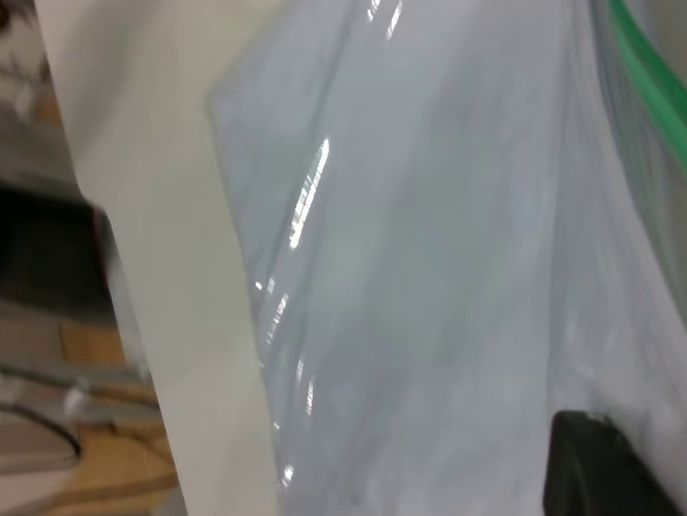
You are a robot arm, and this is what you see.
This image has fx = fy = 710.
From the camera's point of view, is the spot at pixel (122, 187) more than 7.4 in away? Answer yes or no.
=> yes
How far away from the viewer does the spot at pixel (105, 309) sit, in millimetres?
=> 1107 mm
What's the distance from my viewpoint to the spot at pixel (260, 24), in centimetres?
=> 34.7 cm
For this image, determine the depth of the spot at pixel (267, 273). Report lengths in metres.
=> 0.314 m
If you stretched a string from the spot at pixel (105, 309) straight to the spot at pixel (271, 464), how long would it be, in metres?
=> 0.881 m
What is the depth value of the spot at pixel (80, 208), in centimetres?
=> 107.1 cm
